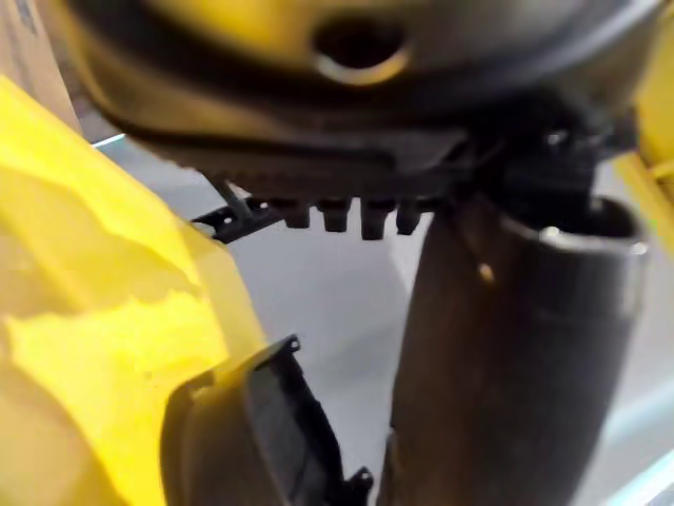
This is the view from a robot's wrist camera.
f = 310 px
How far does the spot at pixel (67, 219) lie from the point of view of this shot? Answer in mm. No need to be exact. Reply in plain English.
141 mm.
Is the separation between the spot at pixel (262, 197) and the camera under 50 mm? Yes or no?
No
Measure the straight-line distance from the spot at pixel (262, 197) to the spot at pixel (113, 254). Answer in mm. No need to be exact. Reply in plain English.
The distance is about 139 mm.
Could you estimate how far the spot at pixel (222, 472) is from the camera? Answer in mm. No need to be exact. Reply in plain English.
Looks like 112 mm.
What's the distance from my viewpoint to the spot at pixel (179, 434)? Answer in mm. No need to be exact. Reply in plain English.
Close to 140 mm.
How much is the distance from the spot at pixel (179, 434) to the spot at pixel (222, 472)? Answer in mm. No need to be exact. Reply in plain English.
Just about 42 mm.
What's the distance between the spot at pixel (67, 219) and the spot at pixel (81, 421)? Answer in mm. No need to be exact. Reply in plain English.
Around 92 mm, point to point.
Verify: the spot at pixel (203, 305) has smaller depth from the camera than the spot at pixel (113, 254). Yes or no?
No
